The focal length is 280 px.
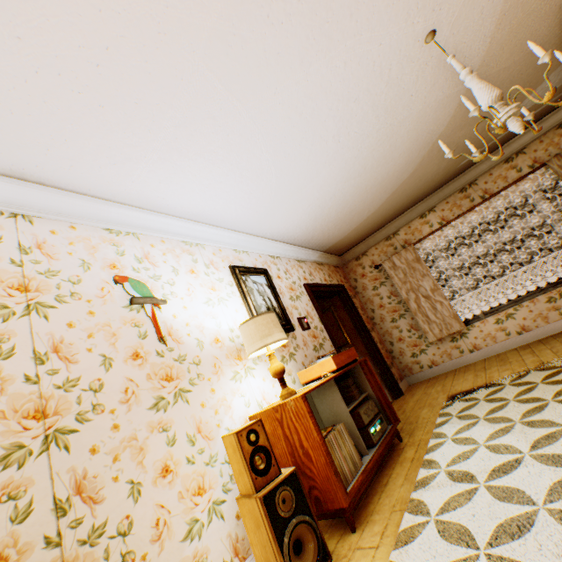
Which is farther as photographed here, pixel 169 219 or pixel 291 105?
pixel 169 219

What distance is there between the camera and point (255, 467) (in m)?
1.92

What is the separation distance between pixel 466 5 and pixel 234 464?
4.07m

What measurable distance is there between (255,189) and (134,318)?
1926mm

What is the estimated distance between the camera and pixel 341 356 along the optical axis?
318cm

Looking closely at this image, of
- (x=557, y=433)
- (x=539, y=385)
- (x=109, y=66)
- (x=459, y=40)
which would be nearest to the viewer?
(x=109, y=66)

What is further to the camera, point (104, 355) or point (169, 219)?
point (169, 219)

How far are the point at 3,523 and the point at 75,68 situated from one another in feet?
7.88

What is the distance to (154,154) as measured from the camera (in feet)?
7.75

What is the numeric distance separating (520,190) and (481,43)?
10.7ft

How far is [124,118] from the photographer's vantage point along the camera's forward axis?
201 centimetres

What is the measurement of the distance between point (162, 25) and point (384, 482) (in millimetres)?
3746

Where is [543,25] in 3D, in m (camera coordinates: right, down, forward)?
(2.70, -2.63, 2.89)

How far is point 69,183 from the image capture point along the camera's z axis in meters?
2.27

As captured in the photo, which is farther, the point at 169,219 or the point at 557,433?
the point at 169,219

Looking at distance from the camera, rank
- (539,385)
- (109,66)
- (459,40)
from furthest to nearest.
(539,385), (459,40), (109,66)

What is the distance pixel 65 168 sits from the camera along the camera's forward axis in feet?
7.06

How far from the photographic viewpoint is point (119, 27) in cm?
158

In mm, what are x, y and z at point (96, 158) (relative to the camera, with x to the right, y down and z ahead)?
(-1436, -952, 2184)

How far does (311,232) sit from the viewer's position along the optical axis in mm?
4969

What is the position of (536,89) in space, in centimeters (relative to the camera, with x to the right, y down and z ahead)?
(354, -266, 390)

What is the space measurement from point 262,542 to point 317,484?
21.3 inches

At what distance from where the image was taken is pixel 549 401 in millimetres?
2488
